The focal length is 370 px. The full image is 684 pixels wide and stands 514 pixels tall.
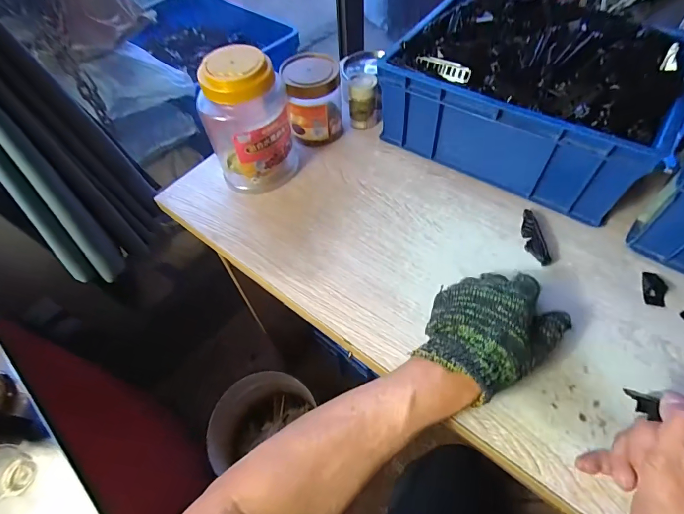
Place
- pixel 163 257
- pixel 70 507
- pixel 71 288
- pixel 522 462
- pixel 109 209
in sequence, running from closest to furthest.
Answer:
pixel 522 462
pixel 70 507
pixel 109 209
pixel 71 288
pixel 163 257

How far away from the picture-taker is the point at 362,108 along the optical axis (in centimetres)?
57.6

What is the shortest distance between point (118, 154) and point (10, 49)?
0.171m

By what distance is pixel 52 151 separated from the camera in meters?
0.467

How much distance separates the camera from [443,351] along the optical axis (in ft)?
1.112

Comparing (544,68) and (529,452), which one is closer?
(529,452)

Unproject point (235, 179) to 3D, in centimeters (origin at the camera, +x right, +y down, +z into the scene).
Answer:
(-15.8, -11.6, 55.4)

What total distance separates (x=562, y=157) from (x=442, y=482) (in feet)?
1.537

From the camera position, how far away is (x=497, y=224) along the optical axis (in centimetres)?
48.4

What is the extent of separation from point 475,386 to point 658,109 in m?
0.380

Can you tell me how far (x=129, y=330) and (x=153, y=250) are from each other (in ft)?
0.871

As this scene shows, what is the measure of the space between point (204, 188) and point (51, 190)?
18.3 cm

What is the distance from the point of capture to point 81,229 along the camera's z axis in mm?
530

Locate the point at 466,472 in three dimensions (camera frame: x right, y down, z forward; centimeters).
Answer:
(18.2, 31.6, 54.7)

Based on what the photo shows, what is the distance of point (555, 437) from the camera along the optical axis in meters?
0.347

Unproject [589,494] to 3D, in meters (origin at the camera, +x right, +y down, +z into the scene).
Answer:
(0.213, 0.204, 0.320)

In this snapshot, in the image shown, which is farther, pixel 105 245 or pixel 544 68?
pixel 105 245

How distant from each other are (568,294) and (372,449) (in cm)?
28.6

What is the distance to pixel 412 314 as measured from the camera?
426mm

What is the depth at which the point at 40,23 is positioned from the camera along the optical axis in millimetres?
670

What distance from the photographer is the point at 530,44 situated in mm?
457

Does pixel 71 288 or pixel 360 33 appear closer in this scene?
pixel 360 33

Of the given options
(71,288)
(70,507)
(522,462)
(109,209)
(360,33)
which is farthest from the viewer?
(71,288)
